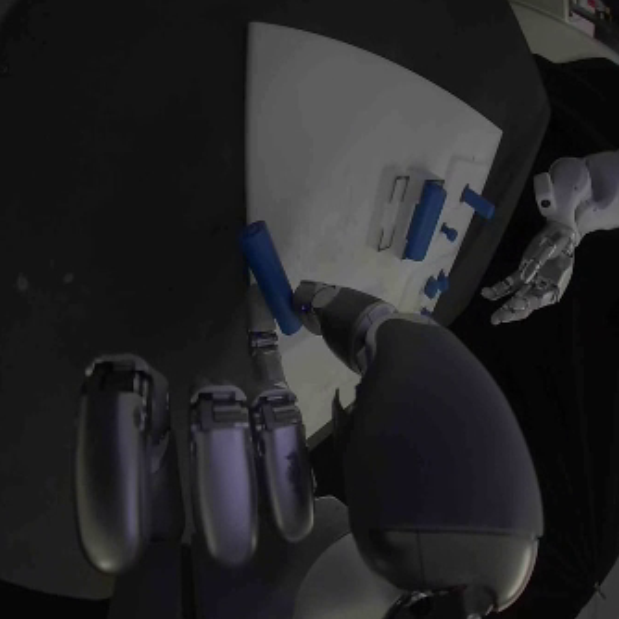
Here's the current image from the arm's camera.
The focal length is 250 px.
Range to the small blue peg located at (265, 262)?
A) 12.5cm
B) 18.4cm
A
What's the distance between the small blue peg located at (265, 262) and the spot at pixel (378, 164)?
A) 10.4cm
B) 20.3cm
A
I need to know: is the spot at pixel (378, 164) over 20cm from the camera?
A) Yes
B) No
B
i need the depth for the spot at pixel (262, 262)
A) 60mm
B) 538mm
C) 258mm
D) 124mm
D
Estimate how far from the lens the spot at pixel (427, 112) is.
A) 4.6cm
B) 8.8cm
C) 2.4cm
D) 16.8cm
D
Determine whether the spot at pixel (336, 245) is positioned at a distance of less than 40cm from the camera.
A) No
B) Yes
B
